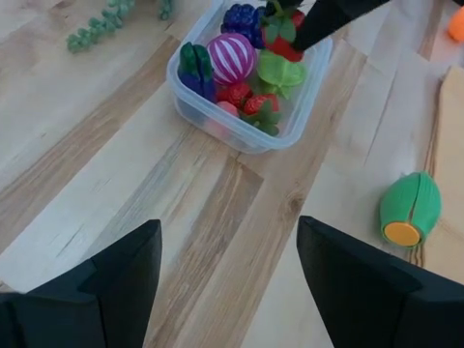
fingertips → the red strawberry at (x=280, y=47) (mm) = 157
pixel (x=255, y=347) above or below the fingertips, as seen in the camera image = below
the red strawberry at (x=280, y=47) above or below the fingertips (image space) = above
